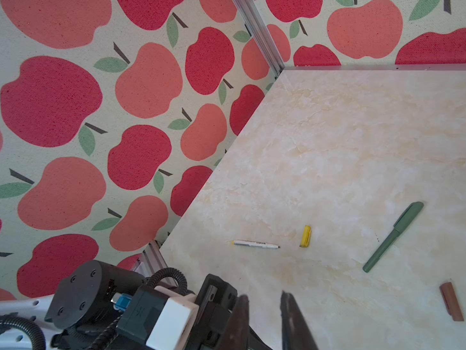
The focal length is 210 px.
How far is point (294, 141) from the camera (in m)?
0.575
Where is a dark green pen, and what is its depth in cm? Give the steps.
Location: (413, 210)
Edges: (363, 270), (420, 201)
Size in the image = √((420 − 363)² + (270 − 201)²) = 89 px
Actual size ≈ 14.0 cm
Depth = focal length × actual size / size in the image = 210 × 14.0 / 89 = 33.0 cm
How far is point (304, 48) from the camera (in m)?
0.674
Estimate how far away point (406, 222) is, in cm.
35.0
